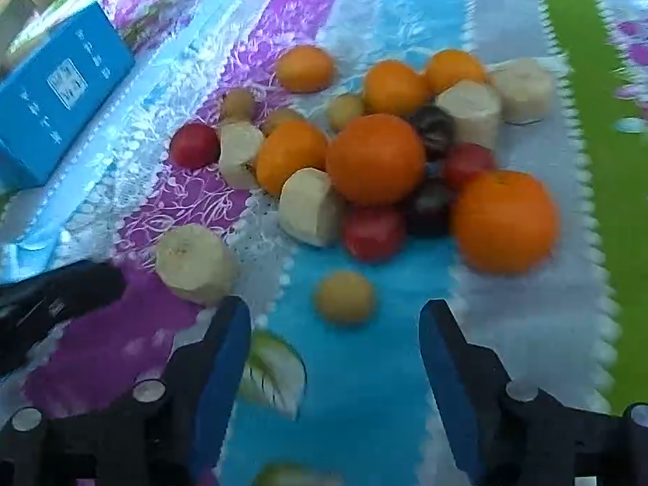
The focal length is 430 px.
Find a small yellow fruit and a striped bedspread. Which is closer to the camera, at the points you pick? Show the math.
Small yellow fruit: pixel (344, 296), depth: about 16.2 cm
Striped bedspread: pixel (582, 27), depth: about 24.1 cm
Comparison: 16.2 < 24.1
Answer: small yellow fruit
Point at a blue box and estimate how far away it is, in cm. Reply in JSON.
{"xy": [51, 97], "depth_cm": 30.0}
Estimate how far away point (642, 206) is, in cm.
15.5
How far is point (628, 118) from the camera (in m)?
0.185
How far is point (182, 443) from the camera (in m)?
0.062
